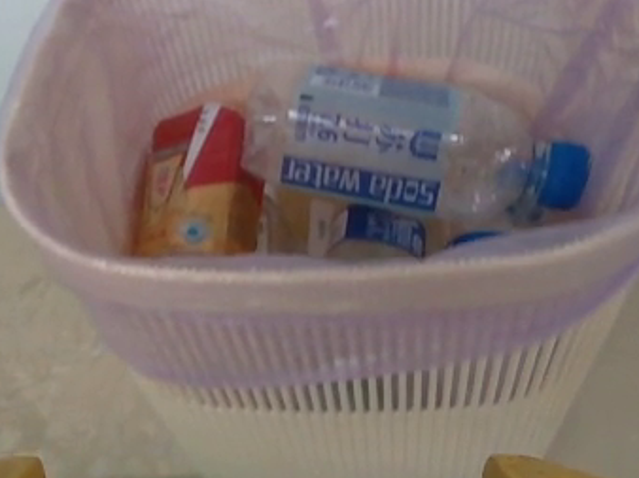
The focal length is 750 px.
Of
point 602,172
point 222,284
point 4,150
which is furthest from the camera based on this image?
point 602,172

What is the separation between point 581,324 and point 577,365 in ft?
0.15

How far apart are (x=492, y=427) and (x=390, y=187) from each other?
117 mm

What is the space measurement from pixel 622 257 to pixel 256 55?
0.27 metres

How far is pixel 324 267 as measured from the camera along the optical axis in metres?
0.22

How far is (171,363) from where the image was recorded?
27.2cm

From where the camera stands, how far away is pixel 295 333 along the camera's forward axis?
0.24m

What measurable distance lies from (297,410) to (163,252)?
10.5 cm

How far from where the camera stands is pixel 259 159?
370 millimetres

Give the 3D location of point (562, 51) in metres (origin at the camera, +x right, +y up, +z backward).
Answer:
(0.118, 0.092, -0.373)

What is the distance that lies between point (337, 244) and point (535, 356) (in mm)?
156

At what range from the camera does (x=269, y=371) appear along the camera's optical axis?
0.863ft

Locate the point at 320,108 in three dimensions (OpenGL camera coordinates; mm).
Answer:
(0, 62, -351)

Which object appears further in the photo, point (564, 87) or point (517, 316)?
point (564, 87)

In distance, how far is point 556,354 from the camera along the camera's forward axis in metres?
0.27

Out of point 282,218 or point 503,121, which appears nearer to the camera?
point 503,121

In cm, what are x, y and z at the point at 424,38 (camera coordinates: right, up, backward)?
(5.9, 11.4, -42.8)

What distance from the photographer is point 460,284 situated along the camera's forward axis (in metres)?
0.21

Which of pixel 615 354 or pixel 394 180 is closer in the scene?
pixel 394 180

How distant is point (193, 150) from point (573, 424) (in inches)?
12.17

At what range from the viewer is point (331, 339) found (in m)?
0.24

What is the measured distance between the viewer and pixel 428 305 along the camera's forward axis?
0.725 feet

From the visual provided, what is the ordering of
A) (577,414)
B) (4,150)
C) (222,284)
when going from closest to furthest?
(222,284) → (4,150) → (577,414)
